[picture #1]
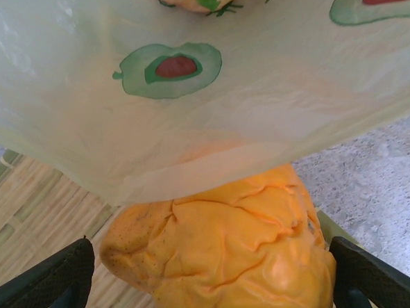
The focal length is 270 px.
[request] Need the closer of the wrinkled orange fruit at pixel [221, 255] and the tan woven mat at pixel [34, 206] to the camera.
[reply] It's the wrinkled orange fruit.
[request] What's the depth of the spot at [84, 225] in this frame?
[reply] I'd estimate 134 millimetres.
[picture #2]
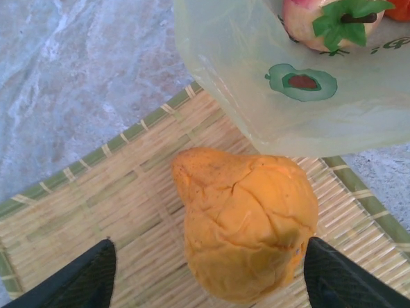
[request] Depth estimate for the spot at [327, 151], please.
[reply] I'd say 108 millimetres.
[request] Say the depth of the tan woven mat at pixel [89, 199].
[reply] Its depth is about 179 millimetres.
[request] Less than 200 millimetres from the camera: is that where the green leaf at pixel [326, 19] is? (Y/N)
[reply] Y.
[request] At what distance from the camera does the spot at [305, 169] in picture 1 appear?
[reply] Roughly 128 millimetres.
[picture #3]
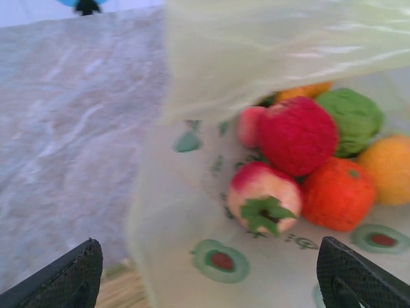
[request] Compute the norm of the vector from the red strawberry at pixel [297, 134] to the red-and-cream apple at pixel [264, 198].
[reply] approx 58 millimetres
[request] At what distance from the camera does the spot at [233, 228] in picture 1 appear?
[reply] Approximately 61 millimetres.
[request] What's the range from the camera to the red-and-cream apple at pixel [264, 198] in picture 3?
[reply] About 211 millimetres.
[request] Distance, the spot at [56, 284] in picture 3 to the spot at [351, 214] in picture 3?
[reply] Approximately 222 millimetres.
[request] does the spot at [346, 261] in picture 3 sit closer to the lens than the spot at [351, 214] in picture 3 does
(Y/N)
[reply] Y.
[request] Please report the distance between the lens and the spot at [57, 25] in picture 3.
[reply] Looks like 401 millimetres.
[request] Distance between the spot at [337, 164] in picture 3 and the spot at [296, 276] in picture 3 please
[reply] 101 millimetres or so.
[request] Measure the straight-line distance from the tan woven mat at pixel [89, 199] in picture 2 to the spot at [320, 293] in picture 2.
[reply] That's roughly 148 millimetres.
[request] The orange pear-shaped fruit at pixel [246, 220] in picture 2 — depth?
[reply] That's 100 millimetres.
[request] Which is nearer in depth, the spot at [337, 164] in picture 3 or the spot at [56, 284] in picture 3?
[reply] That's the spot at [56, 284] in picture 3.
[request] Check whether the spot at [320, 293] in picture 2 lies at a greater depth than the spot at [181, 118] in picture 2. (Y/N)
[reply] N.
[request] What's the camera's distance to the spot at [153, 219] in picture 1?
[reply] Looks like 73 millimetres.
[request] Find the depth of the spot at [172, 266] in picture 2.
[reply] Roughly 160 millimetres from the viewpoint.
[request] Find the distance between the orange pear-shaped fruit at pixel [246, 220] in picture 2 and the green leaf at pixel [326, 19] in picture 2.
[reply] roughly 131 millimetres
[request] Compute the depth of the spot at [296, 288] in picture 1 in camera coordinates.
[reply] Depth: 60 millimetres.
